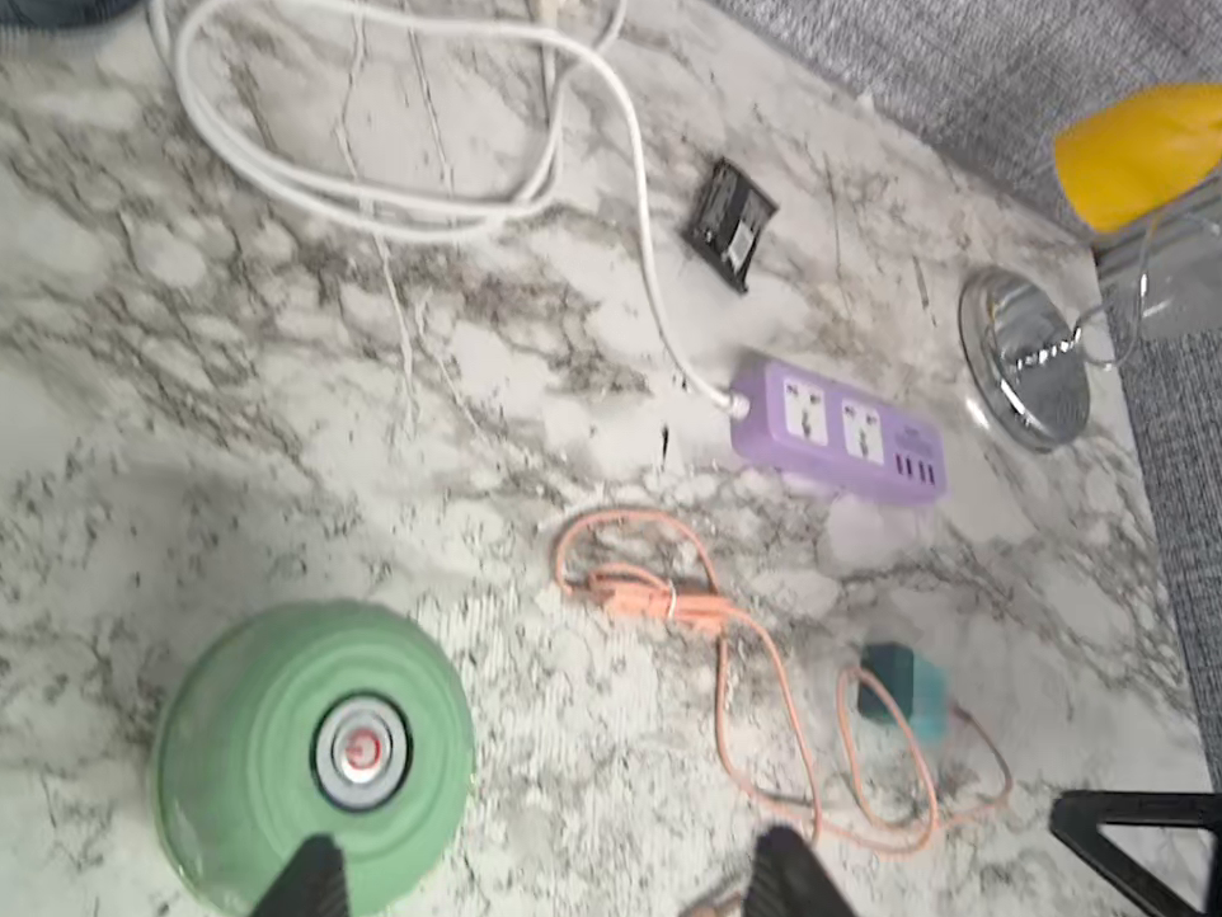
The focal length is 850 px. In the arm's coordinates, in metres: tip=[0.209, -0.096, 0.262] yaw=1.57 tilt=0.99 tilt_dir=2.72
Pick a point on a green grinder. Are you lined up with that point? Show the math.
Green grinder: pixel (309, 758)
Where the gripper would land if it went straight down: (220, 814)
Gap right in the image ≈ 0.018 m
Gap up in the image ≈ 0.012 m
Image right, in the arm's axes = (cos(yaw), sin(yaw)) = (cos(1.57), sin(1.57)) = (0.001, 1.000)
Image up, in the arm's axes = (-sin(yaw), cos(yaw)) = (-1.000, 0.001)
Move = gap right × image right + gap up × image up = 0.018 × (0.001, 1.000) + 0.012 × (-1.000, 0.001) = (-0.012, 0.018) m
Goal = tip + move = (0.209, -0.096) + (-0.012, 0.018) = (0.197, -0.078) m
Distance to move = √((-0.012)² + 0.018²) = 0.022 m
Lined up (within 0.02 m)? 0.022 ≥ 0.02, so no
